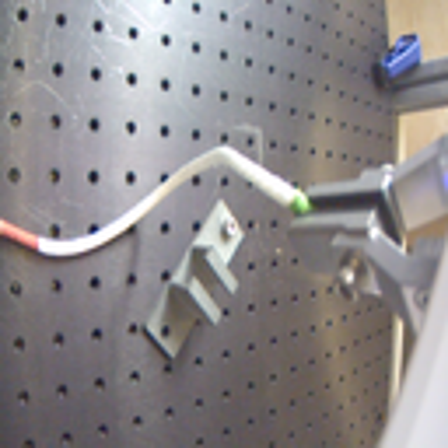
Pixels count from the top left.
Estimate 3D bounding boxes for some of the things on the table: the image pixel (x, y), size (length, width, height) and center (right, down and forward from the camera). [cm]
gray metal bracket: [187, 299], [9.1, 3.1, 3.0], [-1.3, 2.9, 24.9] cm

